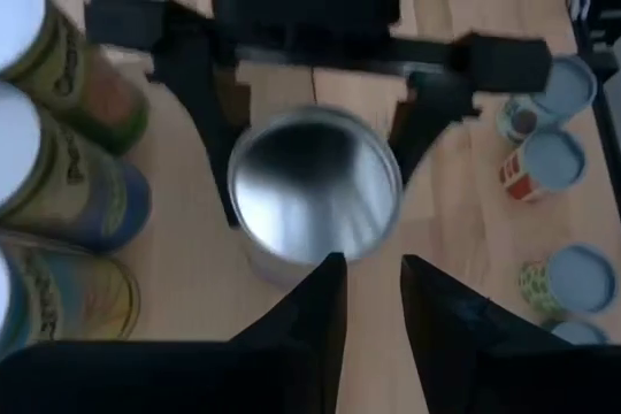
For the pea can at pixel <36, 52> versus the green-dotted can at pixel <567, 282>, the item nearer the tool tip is the pea can.
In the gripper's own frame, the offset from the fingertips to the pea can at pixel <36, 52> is 16.0 cm to the left, 6.6 cm up and 9.6 cm forward.
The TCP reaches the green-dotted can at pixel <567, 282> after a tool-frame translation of 19.0 cm to the right, 12.1 cm down and 19.7 cm forward.
